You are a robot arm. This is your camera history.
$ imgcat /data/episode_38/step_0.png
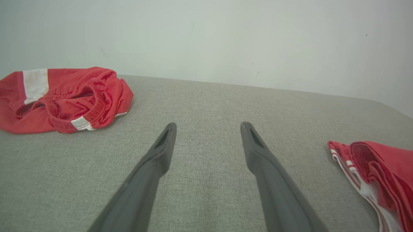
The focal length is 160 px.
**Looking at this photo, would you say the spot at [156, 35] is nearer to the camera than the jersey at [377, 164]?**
no

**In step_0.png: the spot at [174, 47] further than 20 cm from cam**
yes

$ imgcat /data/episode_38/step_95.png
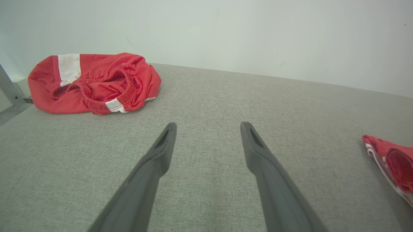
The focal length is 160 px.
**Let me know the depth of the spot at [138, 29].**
About 54.4 cm from the camera.

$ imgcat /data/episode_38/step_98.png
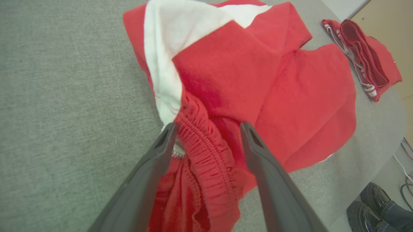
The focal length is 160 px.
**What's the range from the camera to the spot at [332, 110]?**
Maybe 16.2 cm.

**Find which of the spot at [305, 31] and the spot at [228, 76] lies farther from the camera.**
The spot at [305, 31] is more distant.

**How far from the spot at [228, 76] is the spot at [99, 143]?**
~10.6 cm

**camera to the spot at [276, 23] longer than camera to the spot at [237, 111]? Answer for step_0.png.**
yes

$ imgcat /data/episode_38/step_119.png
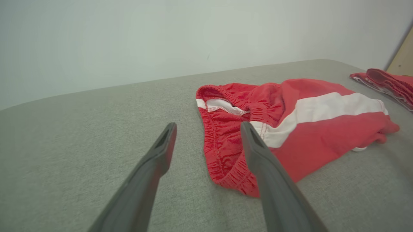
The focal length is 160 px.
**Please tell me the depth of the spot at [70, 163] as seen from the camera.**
It's about 18.8 cm away.

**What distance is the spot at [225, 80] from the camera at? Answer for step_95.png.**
Estimated at 36.9 cm.

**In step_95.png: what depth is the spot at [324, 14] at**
Maybe 48.4 cm.

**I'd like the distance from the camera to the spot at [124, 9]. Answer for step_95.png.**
Depth: 51.1 cm.

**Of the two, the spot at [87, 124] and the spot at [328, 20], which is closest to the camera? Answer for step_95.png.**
the spot at [87, 124]

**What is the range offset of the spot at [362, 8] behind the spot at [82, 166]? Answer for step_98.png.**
By about 74.6 cm.

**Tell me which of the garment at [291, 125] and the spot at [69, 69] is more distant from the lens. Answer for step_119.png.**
the spot at [69, 69]

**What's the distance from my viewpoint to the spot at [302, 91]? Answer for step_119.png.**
The depth is 22.7 cm.

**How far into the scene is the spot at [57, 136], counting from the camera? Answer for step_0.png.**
It's roughly 22.1 cm from the lens.

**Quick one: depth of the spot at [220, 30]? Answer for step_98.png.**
The spot at [220, 30] sits about 11.4 cm away.

